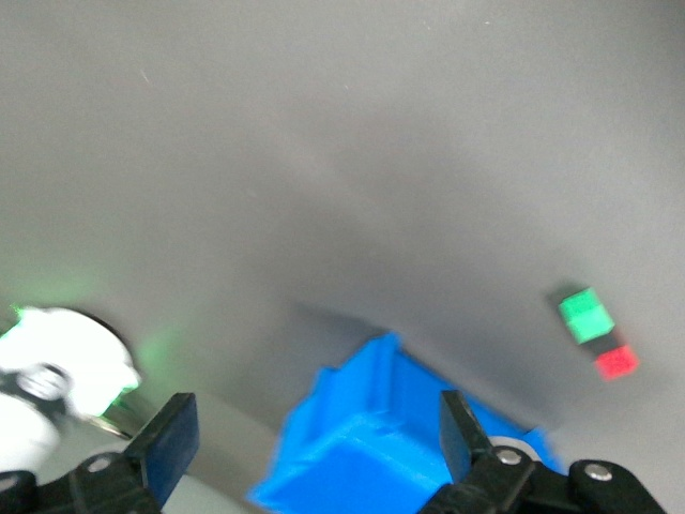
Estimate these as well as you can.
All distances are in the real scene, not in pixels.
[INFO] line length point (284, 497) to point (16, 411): 35.6 cm
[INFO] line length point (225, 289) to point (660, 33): 52.7 cm
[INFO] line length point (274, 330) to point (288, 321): 2.8 cm
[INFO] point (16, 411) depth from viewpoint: 50.7 cm
